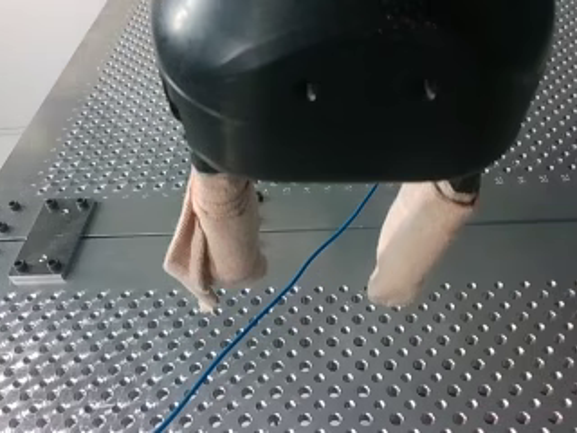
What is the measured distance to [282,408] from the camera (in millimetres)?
366

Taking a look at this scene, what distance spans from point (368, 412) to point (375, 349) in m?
0.050

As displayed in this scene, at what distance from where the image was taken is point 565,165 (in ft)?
1.715

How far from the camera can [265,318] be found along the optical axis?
423mm

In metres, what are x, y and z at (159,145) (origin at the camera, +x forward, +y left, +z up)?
(0.605, 0.141, 0.078)

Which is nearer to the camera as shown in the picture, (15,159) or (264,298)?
(264,298)

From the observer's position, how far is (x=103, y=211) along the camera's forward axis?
1.741ft

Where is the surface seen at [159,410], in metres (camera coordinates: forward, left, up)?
(0.374, 0.088, -0.133)

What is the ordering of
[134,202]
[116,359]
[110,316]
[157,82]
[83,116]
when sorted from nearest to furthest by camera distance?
1. [116,359]
2. [110,316]
3. [134,202]
4. [83,116]
5. [157,82]

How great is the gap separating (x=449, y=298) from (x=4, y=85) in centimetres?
178.1

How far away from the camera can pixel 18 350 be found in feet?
1.390

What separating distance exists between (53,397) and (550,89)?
58.1cm

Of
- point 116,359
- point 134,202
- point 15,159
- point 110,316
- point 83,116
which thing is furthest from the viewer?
point 83,116

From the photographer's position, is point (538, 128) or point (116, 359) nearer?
point (116, 359)

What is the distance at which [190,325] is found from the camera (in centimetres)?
42.4

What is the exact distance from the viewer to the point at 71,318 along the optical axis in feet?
1.441

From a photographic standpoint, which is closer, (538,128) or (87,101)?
(538,128)

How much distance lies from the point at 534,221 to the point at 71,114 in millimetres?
526

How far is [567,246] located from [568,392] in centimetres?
13.6

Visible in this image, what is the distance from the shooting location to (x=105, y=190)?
556 mm

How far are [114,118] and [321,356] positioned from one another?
16.07 inches

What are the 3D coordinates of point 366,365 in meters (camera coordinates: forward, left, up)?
(0.386, -0.056, -0.106)

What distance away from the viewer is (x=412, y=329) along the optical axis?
0.404m
